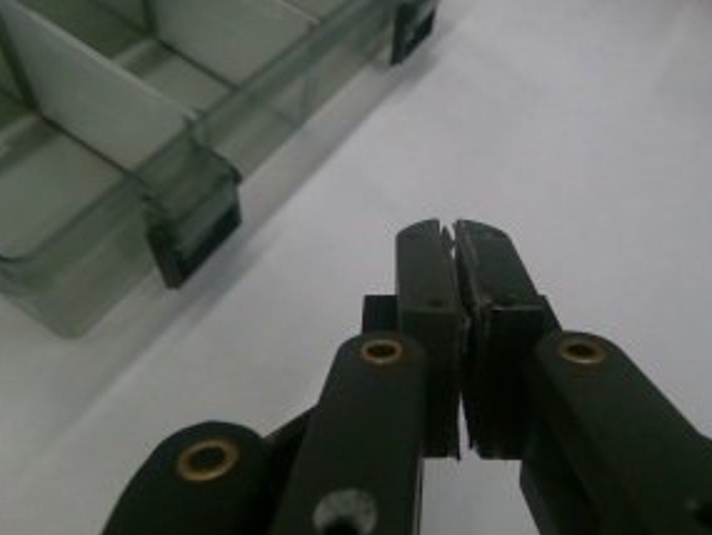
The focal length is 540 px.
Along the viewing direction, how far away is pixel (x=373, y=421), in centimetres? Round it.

6 centimetres.

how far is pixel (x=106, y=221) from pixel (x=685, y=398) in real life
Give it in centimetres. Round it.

17 centimetres.

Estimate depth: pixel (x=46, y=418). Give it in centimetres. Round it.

13 centimetres.

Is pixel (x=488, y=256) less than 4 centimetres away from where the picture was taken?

No.

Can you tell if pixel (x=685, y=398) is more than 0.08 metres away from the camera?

Yes.

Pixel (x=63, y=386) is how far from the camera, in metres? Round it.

0.13 metres.

